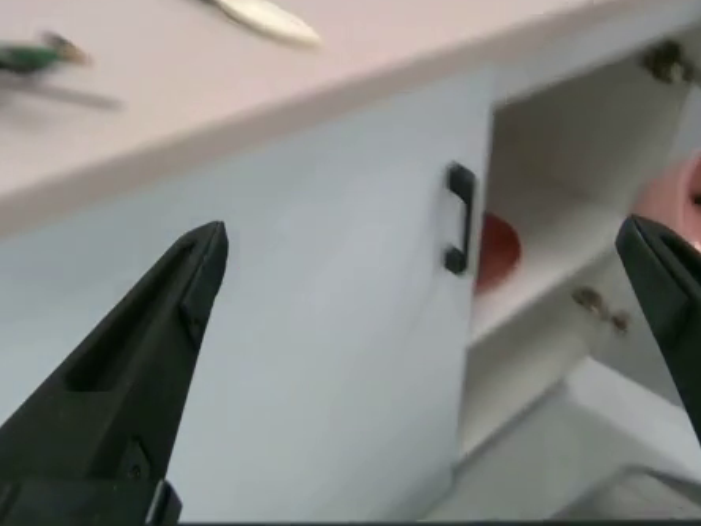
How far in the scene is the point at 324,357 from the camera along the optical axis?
0.400 meters

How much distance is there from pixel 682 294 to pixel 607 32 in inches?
15.75

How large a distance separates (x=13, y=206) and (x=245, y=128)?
0.326ft

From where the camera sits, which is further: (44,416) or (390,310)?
(390,310)

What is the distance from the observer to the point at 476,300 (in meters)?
0.641

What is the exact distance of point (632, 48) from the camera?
457 millimetres

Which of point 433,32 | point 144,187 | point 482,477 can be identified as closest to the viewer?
point 144,187

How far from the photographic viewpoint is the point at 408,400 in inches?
20.69

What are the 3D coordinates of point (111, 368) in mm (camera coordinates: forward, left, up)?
(87, 38, -17)

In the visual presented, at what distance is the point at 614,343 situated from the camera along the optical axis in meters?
0.867

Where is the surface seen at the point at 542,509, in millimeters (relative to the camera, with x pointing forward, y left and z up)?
(832, -318, -408)

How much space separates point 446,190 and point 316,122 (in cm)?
14.6

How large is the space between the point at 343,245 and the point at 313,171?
6.6 cm

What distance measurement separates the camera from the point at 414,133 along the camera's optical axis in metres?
0.334

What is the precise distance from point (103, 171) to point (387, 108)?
0.524 feet

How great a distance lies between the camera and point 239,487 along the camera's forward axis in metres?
0.418

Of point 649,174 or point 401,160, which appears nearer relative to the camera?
point 401,160

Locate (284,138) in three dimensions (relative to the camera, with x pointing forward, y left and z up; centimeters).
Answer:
(27.5, 3.3, 6.5)

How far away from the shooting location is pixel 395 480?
2.016 ft

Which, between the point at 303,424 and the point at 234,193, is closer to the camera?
the point at 234,193

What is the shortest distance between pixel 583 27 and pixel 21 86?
0.362 meters

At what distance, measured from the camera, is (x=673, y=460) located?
34.48 inches

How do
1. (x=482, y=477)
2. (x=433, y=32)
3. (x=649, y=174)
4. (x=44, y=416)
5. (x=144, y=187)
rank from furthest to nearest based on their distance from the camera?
(x=482, y=477) → (x=649, y=174) → (x=433, y=32) → (x=144, y=187) → (x=44, y=416)
